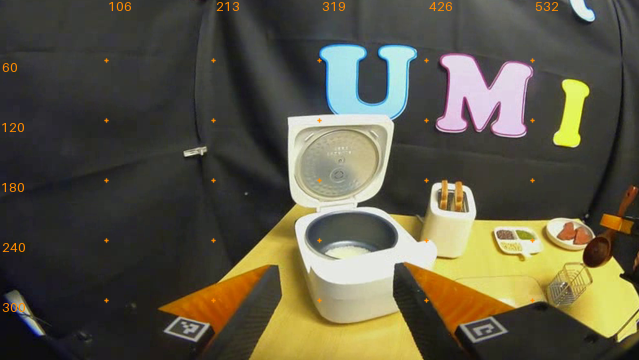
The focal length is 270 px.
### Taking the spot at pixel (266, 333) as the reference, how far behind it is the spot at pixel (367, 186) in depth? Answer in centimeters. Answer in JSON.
{"result_cm": 22.1}

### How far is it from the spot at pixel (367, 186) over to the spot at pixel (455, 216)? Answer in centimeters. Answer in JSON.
{"result_cm": 24.8}

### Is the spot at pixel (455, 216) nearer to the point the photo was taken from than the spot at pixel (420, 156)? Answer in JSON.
{"result": true}

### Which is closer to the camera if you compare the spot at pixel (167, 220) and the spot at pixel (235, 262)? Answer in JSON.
{"result": "spot at pixel (167, 220)"}

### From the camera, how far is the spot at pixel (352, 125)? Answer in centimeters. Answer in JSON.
{"result_cm": 53.5}

